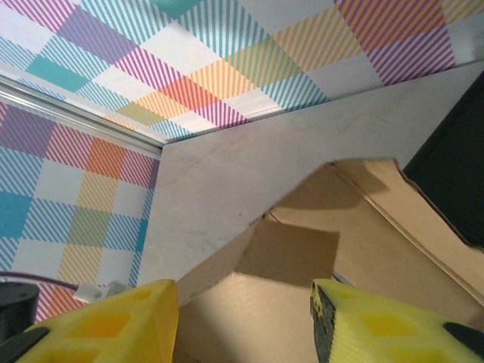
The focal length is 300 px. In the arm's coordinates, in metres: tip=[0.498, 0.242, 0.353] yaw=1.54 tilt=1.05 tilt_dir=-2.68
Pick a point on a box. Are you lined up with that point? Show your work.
Box: at (355, 221)
Spot straight below the gripper: (432, 306)
Gap right in the image ≈ 0.008 m (measured parallel to the ground, though from here the point appears left of the landing spot)
Gap up in the image ≈ 0.044 m
Image right, in the arm's axes = (cos(yaw), sin(yaw)) = (cos(1.54), sin(1.54)) = (0.031, 1.000)
Image up, in the arm's axes = (-sin(yaw), cos(yaw)) = (-1.000, 0.031)
Move = gap right × image right + gap up × image up = 0.008 × (0.031, 1.000) + 0.044 × (-1.000, 0.031) = (-0.044, 0.009) m
Target = tip + move = (0.498, 0.242) + (-0.044, 0.009) = (0.454, 0.251) m
Distance to move = √((-0.044)² + 0.009²) = 0.045 m
Lined up (within 0.02 m)? 0.045 ≥ 0.02, so no
